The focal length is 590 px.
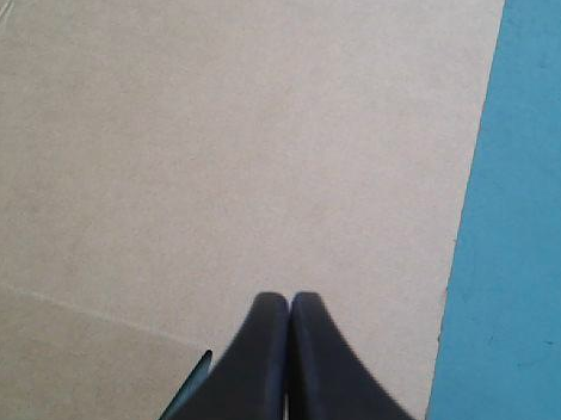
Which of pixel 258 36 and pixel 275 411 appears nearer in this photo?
pixel 275 411

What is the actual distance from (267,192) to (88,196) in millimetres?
92

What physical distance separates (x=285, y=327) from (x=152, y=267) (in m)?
0.200

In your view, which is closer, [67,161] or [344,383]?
[344,383]

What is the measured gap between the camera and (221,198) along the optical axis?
0.307 metres

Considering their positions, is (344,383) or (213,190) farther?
(213,190)

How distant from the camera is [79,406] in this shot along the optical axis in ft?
0.882

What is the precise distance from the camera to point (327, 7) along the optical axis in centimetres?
35.5

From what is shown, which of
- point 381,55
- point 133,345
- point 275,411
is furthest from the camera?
point 381,55

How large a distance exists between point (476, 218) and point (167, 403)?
0.178 metres

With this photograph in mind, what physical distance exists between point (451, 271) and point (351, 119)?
0.098 meters

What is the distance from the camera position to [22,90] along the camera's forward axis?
0.323 m

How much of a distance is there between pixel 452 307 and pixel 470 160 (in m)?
0.082

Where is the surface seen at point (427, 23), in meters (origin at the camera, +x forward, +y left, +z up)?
(0.353, -0.089, 0.113)

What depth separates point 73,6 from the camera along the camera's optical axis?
0.345m

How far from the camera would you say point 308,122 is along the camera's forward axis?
32.6cm

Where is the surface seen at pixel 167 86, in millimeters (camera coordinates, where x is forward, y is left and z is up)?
(330, 64, 70)

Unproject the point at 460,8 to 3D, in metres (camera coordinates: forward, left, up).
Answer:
(0.358, -0.110, 0.124)

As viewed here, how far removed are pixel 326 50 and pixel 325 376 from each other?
0.928 ft

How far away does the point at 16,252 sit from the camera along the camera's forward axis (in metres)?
0.292

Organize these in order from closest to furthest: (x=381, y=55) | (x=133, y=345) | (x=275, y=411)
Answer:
(x=275, y=411) → (x=133, y=345) → (x=381, y=55)

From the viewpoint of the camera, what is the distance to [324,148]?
1.053 ft

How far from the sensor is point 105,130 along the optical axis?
31.8 centimetres
